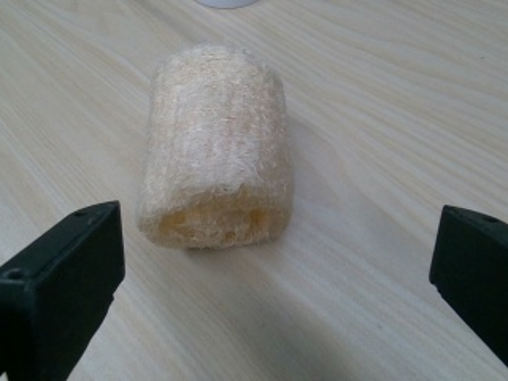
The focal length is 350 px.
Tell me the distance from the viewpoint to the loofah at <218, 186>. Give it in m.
That's 0.112m.
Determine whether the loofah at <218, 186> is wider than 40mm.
yes
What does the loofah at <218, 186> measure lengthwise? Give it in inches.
Estimated 3.4in.
